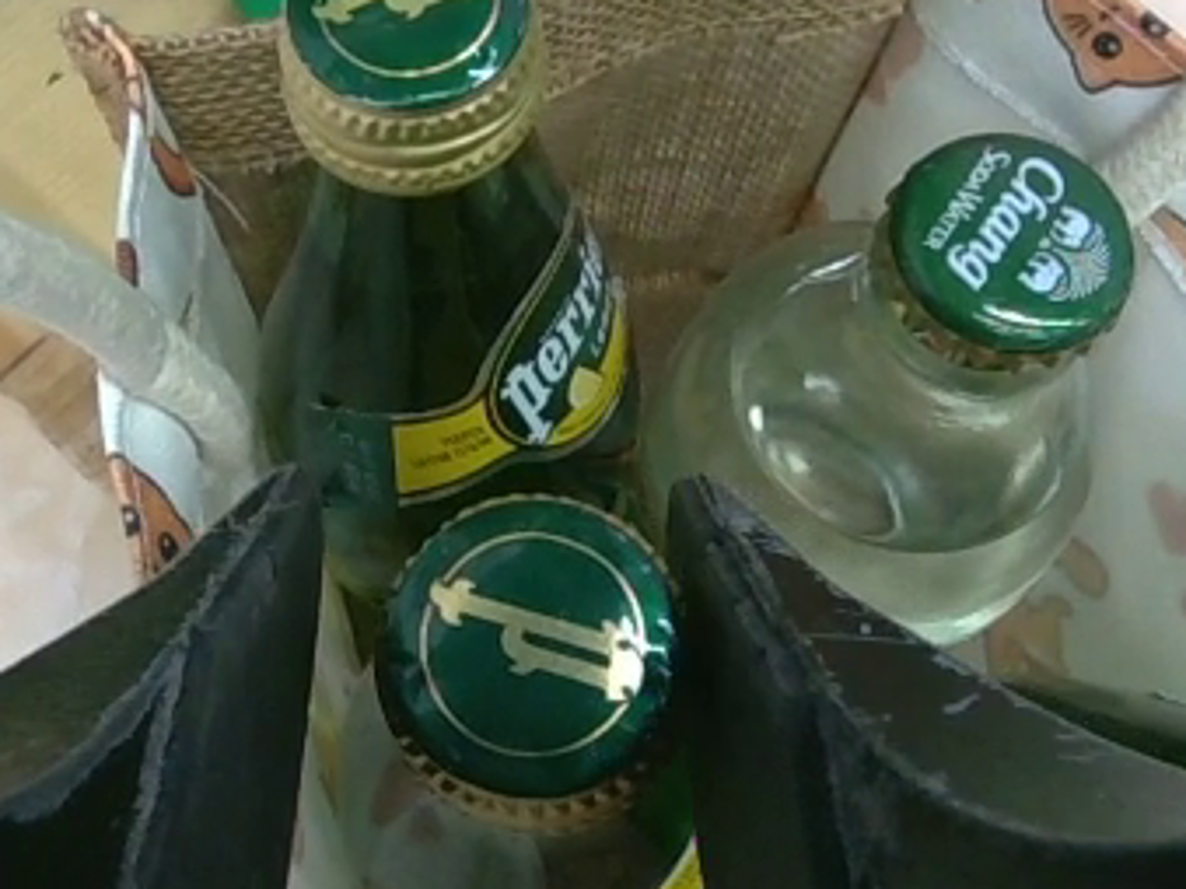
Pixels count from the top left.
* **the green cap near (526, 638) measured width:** 0.024 m.
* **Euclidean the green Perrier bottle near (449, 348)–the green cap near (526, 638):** 0.071 m.
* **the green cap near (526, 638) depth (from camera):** 0.112 m.
